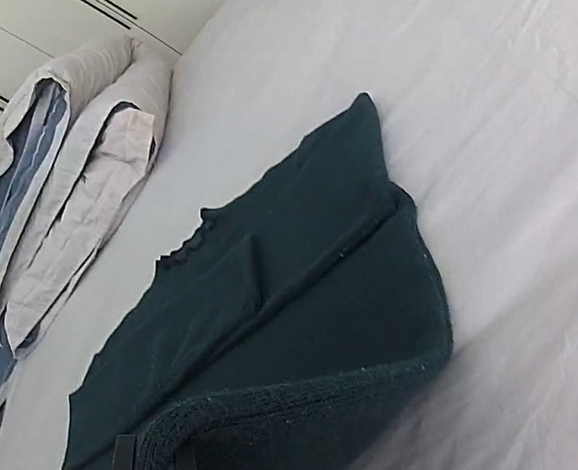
Q: Which of these is closer to the viewer: the dark green garment at pixel (294, 280) or the folded duvet at pixel (79, 153)?
A: dark green garment
Q: Who's farther from the camera here, the spot at pixel (167, 25) or the spot at pixel (399, 200)?
A: spot at pixel (167, 25)
Q: Work out how far the spot at pixel (437, 131) is from the camera's viewpoint. In centimetres, please. Round it.
A: 36
Q: Which one's nearer, the spot at pixel (46, 138) or the spot at pixel (175, 42)?
A: spot at pixel (46, 138)
Q: What is the distance between the camera and the spot at pixel (43, 219) (centimetres)? Round it.
A: 100
Q: Depth estimate for the spot at pixel (285, 334), please. In centimetres, please. Round it.
A: 37
